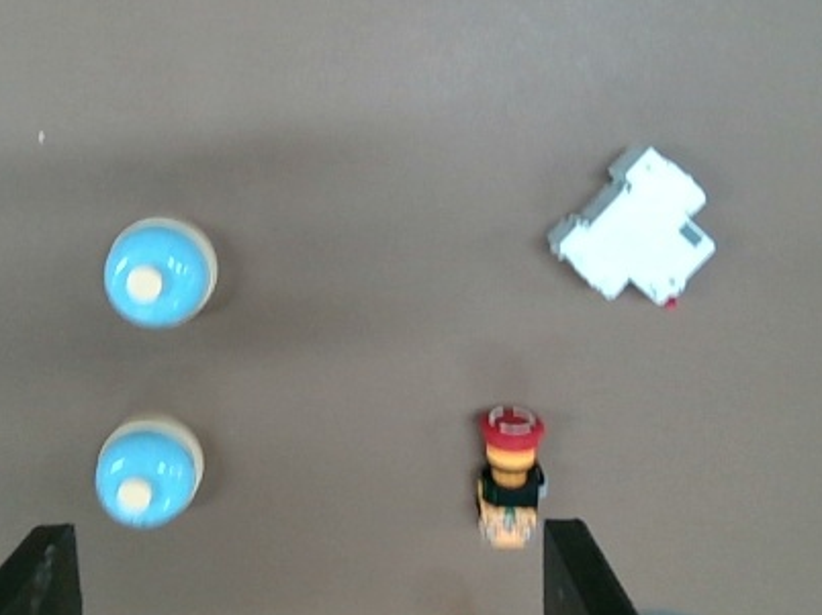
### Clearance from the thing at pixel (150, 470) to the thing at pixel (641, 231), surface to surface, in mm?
around 240mm

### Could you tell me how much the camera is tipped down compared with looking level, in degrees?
around 75 degrees

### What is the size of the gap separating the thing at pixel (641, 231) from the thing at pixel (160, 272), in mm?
around 188mm

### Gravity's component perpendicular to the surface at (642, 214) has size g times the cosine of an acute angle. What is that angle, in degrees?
around 1 degree

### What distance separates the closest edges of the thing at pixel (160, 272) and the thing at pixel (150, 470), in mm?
around 71mm

